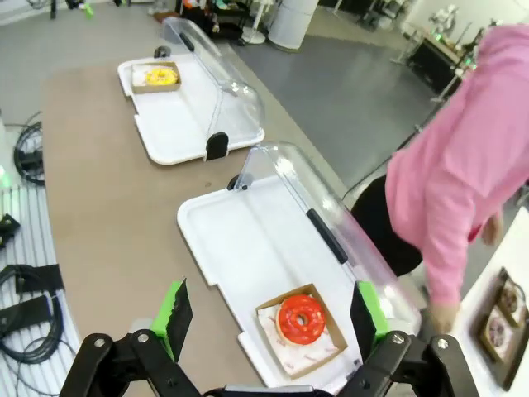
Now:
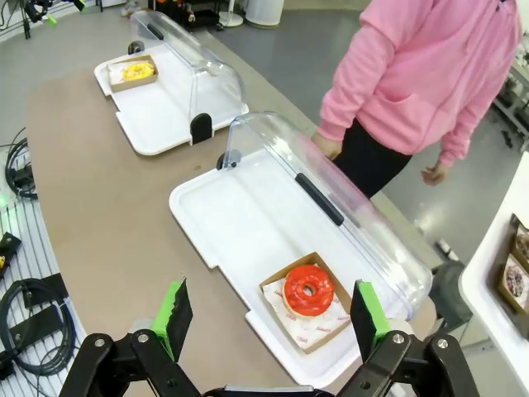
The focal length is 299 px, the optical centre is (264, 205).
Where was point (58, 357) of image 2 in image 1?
[42, 348]
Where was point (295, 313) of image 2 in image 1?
[286, 340]
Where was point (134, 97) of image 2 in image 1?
[154, 102]
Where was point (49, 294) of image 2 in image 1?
[41, 284]
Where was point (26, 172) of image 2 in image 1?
[35, 157]
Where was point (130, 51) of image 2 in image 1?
[156, 55]
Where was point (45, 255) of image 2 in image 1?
[42, 244]
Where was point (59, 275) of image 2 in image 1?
[55, 266]
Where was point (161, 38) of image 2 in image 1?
[192, 49]
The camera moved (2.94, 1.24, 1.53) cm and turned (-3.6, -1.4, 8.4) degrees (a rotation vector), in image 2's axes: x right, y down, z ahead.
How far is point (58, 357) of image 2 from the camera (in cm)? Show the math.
In image 1: (42, 348)
Lens distortion: too large to triangulate
Depth ≈ 47.7 cm
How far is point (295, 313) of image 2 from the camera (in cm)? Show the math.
In image 1: (286, 340)
Lens distortion: too large to triangulate
Depth ≈ 48.3 cm
